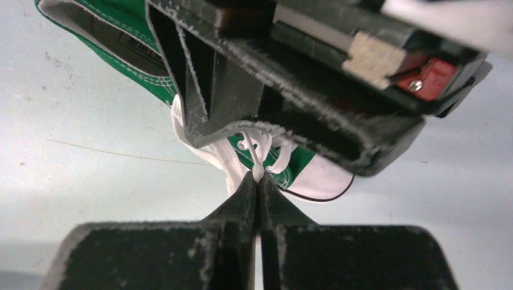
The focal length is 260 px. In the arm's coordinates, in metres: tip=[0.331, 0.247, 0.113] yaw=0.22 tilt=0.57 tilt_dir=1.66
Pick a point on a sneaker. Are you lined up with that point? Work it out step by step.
Sneaker: at (106, 22)
Going straight down, the gripper lands at: (253, 150)
Error right in the image ~ -0.088 m
Error up in the image ~ 0.087 m
Image right, in the arm's axes = (cos(yaw), sin(yaw)) = (cos(0.22), sin(0.22)) = (0.976, 0.218)
Image up, in the arm's axes = (-sin(yaw), cos(yaw)) = (-0.218, 0.976)
Move = error right * image right + error up * image up = -0.088 * (0.976, 0.218) + 0.087 * (-0.218, 0.976) = (-0.105, 0.066) m
New position = tip + move = (0.331, 0.247) + (-0.105, 0.066) = (0.226, 0.313) m
Length of the move = sqrt((-0.105)**2 + 0.066**2) = 0.124 m
Lined up (within 0.02 m)? 0.124 >= 0.02, so no
